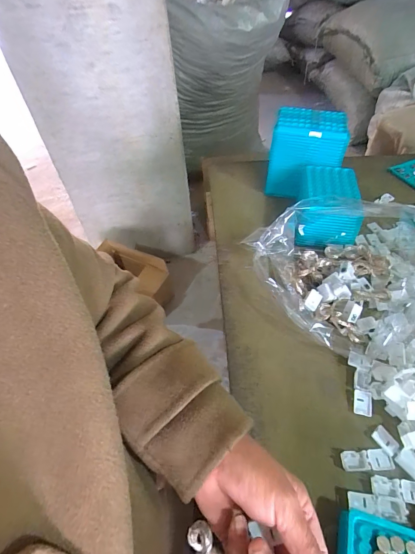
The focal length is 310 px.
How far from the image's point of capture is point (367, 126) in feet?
6.002

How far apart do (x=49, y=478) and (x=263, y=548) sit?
146 mm

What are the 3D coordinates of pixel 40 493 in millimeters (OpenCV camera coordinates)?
(-93, 122, 187)

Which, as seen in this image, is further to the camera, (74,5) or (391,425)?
(74,5)

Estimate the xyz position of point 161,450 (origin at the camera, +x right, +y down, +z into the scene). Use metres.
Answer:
(-0.036, 0.138, 0.258)

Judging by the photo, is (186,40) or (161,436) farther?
(186,40)

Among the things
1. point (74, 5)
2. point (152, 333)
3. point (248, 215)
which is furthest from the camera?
point (74, 5)

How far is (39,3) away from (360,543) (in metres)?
1.116

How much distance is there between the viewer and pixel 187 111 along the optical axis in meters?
1.349

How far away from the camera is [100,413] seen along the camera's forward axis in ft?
0.640

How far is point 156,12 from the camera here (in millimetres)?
748

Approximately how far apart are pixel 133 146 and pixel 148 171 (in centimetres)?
10.1

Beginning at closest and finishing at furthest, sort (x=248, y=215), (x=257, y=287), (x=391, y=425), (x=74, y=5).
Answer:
(x=391, y=425)
(x=257, y=287)
(x=248, y=215)
(x=74, y=5)

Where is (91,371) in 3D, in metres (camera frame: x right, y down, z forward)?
(-0.068, 0.056, 0.194)

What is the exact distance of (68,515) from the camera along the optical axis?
189 millimetres

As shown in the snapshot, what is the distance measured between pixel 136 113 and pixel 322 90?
179.2 cm

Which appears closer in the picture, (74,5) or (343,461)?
(343,461)

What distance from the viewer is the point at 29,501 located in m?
0.184

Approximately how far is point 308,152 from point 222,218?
0.193 meters

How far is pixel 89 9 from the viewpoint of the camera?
752 millimetres

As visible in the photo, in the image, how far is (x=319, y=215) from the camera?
1.549ft

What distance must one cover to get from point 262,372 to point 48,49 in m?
0.947

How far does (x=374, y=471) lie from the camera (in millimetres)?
320
